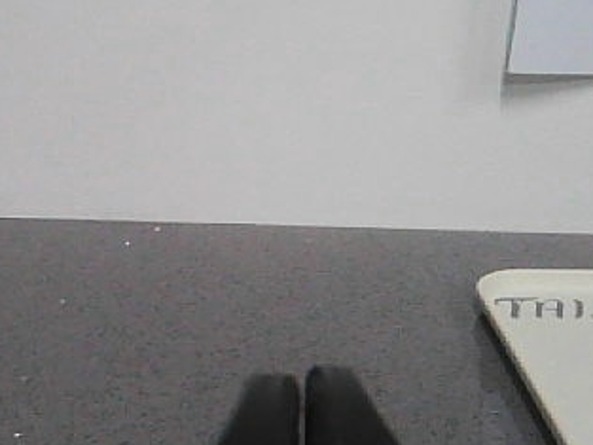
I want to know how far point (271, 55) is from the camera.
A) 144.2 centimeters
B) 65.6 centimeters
B
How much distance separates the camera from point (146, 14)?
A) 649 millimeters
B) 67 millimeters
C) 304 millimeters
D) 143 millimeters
A
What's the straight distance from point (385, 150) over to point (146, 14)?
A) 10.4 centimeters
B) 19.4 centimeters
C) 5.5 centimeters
B
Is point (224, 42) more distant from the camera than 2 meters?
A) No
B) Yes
A
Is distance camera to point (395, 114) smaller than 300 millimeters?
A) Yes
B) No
B
